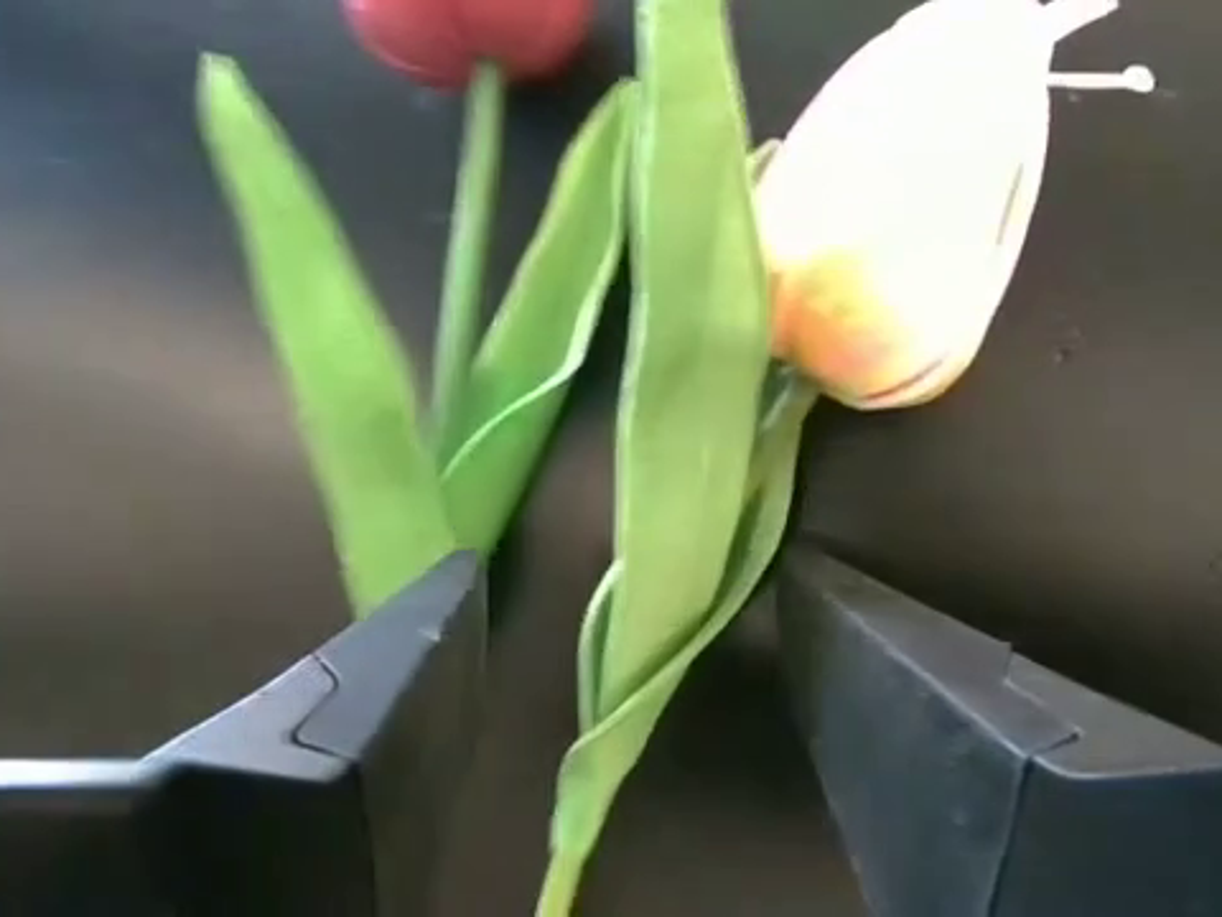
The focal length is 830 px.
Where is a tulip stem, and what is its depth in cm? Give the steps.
Position in the image: (484, 100)
Edges: (441, 447), (492, 65)
Apparent span = √((492 − 441)² + (447 − 65)²) = 385 px
True span ≈ 5.9 cm
Distance from the camera = focal length × true span ÷ apparent span = 830 × 5.9 ÷ 385 = 12.7 cm
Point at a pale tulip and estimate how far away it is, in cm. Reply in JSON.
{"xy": [897, 192], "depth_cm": 9.5}
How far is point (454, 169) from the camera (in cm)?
14.7
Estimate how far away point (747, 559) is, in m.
0.112
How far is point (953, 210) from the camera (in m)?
0.093
